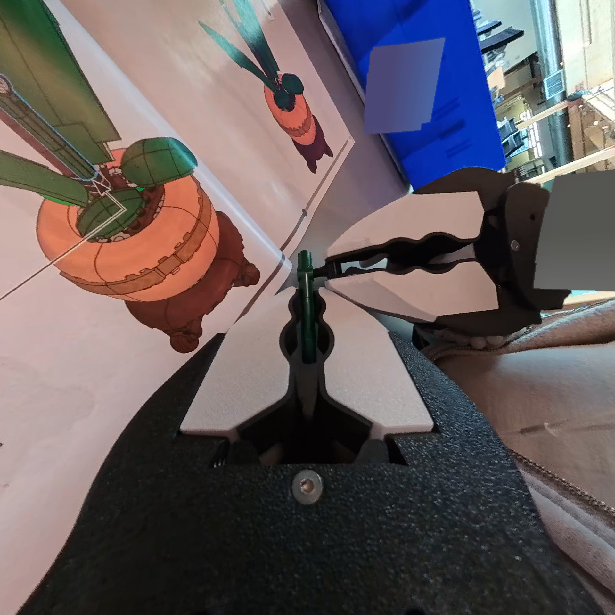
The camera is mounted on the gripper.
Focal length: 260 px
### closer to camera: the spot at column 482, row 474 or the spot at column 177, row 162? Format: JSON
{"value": "spot at column 482, row 474"}

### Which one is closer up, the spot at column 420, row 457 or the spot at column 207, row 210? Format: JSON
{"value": "spot at column 420, row 457"}

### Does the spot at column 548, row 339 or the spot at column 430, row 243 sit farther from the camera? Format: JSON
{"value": "spot at column 548, row 339"}

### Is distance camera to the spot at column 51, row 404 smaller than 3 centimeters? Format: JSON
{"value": false}

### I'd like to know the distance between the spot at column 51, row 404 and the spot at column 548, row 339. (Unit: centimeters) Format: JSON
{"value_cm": 31.9}

